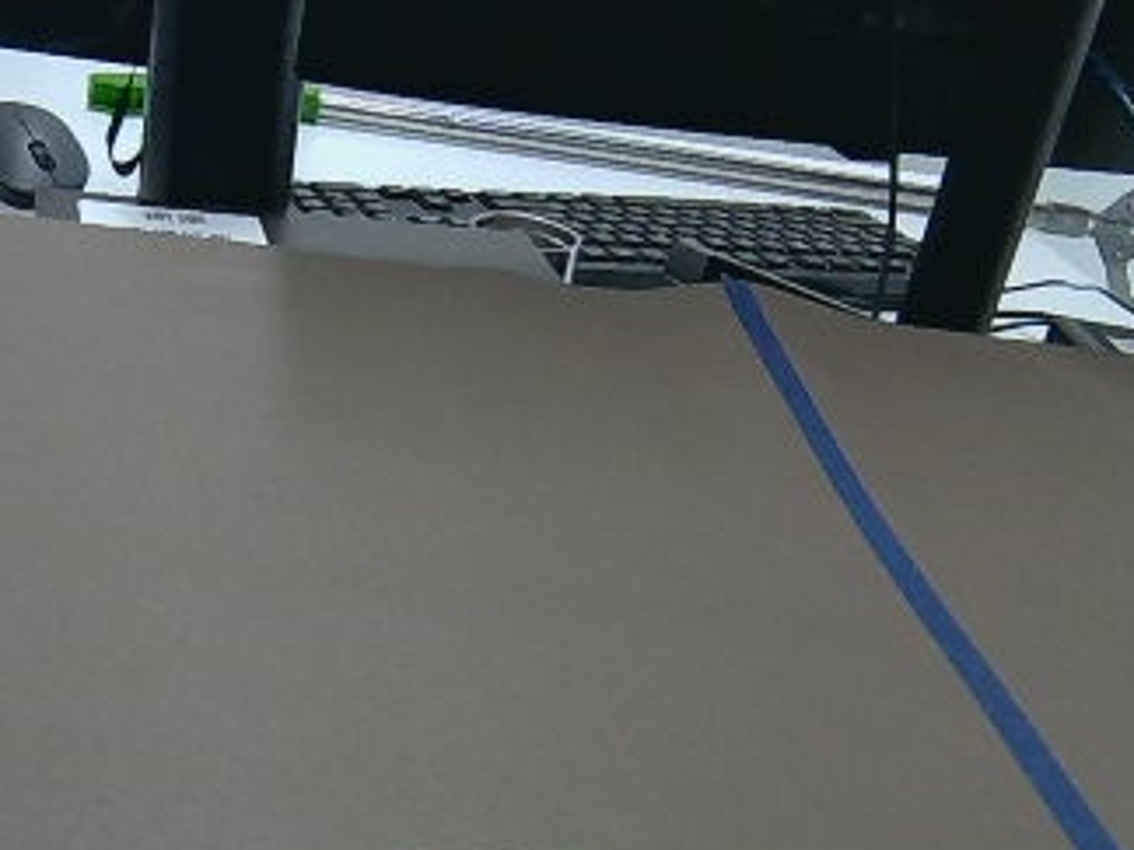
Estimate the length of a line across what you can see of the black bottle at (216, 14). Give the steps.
Actual span ≈ 6.2 cm
Edges: (156, 9), (302, 23)
Span in the image = √((302 - 156)² + (23 - 9)²) = 147 px
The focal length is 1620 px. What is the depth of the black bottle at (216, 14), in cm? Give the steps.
Distance from the camera = focal length · actual span / span in the image = 1620 · 6.2 / 147 = 68.3 cm
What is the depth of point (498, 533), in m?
0.406
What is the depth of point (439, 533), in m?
0.402
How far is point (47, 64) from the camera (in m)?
1.122
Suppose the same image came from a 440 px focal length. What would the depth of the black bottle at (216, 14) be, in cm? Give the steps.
Distance from the camera = focal length · actual span / span in the image = 440 · 6.2 / 147 = 18.6 cm
